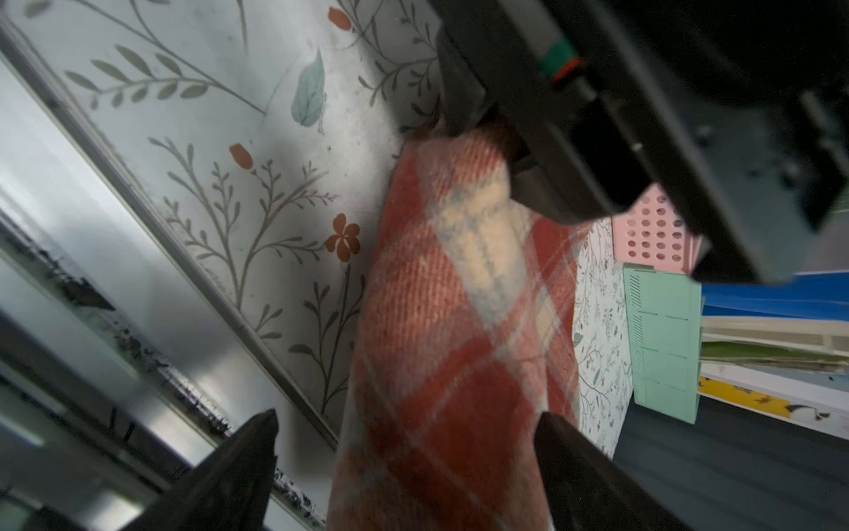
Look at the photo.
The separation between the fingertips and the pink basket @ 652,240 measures 44.3 cm.
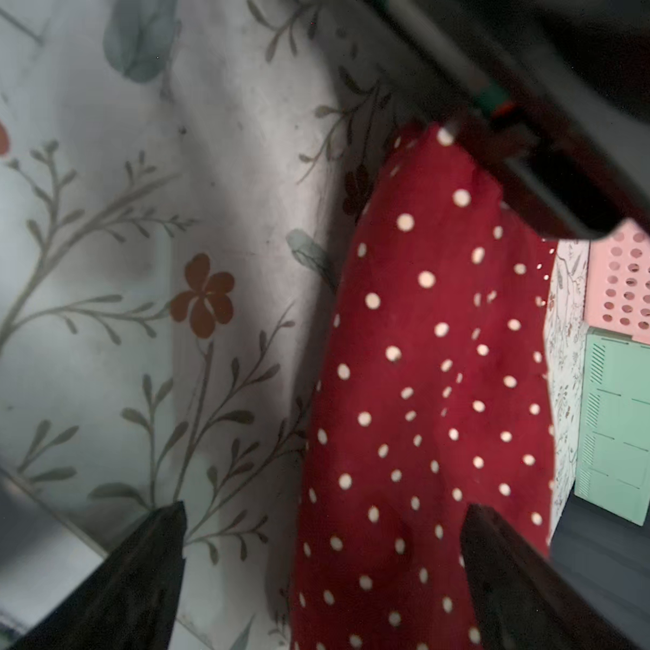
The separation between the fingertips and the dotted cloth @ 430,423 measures 3.7 cm.
